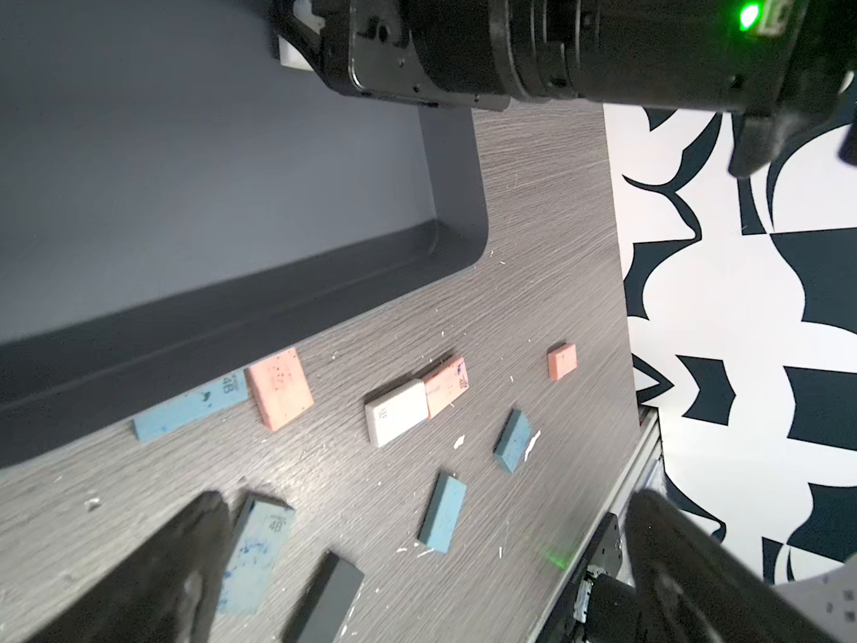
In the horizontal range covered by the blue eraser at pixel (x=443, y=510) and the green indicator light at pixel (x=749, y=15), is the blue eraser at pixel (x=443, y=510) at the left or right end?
Left.

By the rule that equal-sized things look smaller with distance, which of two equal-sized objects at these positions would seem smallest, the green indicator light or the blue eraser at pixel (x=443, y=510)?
The blue eraser.

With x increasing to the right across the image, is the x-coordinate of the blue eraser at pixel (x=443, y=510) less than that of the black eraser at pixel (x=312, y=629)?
No.

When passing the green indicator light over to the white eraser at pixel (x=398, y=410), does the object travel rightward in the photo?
No.

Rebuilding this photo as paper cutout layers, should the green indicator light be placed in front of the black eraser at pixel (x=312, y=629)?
Yes.

